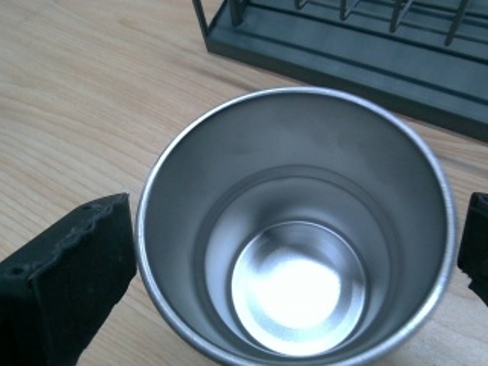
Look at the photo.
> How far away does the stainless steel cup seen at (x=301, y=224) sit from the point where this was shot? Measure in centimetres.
As far as I can tell, the stainless steel cup seen at (x=301, y=224) is 13 centimeters from the camera.
